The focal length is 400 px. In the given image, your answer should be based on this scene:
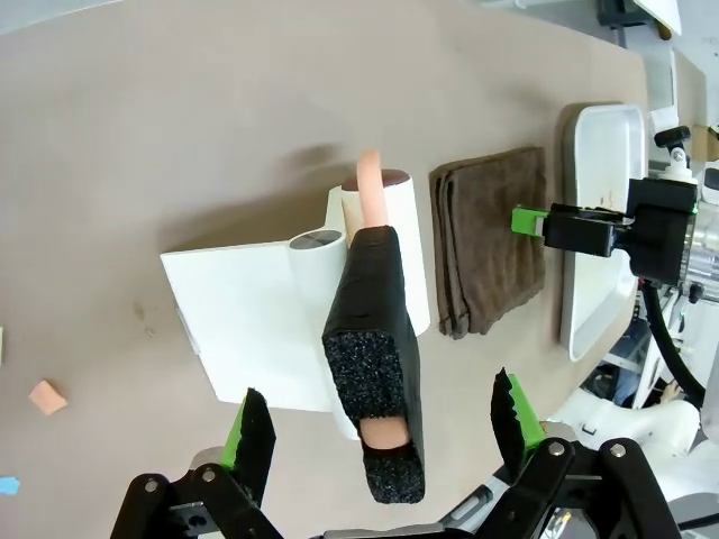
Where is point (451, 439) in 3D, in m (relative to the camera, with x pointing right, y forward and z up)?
(0.095, 0.438, -0.171)

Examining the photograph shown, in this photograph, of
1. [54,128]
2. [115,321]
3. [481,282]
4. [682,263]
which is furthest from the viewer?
[481,282]

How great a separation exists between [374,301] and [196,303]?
0.136 metres

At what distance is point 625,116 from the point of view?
531 millimetres

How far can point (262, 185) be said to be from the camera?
23.0cm

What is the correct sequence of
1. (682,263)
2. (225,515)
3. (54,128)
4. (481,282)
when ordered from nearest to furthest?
1. (225,515)
2. (54,128)
3. (682,263)
4. (481,282)

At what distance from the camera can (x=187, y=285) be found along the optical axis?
0.677 feet

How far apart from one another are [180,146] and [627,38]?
12.382ft

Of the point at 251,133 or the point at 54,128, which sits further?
the point at 251,133

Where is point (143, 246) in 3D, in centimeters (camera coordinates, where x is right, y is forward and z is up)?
(-12.2, 19.6, 2.4)

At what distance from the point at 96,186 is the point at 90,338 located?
0.083 metres

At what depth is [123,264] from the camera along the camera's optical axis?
0.628ft

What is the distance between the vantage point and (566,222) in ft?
0.960

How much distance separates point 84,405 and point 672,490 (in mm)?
917

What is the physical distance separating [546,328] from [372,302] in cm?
46.8

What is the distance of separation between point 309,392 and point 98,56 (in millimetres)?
215

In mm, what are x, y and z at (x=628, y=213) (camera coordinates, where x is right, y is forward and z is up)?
(211, 279, 62)

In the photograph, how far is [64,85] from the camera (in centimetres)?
14.4

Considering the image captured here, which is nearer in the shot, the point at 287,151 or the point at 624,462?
the point at 624,462

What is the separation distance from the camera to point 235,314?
0.205 metres

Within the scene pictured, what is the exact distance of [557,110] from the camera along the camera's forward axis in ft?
1.329

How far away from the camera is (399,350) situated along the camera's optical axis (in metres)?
0.110
